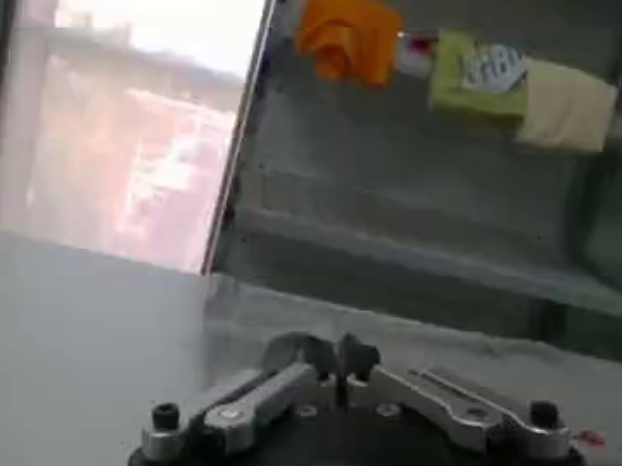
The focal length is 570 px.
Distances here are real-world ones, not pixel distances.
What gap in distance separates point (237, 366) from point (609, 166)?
1.36 meters

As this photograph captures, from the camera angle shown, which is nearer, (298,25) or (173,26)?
(298,25)

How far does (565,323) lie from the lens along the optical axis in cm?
151.0

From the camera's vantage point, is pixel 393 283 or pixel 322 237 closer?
pixel 322 237

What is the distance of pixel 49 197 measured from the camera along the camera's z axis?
64.62 inches

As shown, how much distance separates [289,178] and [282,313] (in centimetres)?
92.1

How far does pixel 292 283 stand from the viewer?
1515mm

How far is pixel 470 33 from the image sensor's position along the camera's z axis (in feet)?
4.73

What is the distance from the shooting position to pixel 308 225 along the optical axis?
1.11 meters

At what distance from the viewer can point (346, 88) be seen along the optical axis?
1.42 metres

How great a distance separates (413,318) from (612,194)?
59.9 centimetres

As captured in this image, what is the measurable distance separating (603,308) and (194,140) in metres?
1.12

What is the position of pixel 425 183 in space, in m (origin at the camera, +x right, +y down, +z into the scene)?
(0.303, -0.131, 1.510)

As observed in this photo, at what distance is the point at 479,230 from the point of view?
4.809ft

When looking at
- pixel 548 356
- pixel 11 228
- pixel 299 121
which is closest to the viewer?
pixel 548 356

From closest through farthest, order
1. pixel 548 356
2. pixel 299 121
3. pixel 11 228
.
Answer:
1. pixel 548 356
2. pixel 299 121
3. pixel 11 228

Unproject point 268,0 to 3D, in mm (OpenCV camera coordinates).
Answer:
(-110, -604, 1459)

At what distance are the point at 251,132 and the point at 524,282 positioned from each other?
2.140ft

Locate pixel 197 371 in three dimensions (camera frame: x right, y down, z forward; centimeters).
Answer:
(-7.7, 9.4, 39.0)

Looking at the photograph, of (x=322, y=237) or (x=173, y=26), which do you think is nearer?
(x=322, y=237)

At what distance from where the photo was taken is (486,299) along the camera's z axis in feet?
5.13

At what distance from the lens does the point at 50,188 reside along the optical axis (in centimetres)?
163.6

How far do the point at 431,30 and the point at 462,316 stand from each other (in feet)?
2.52
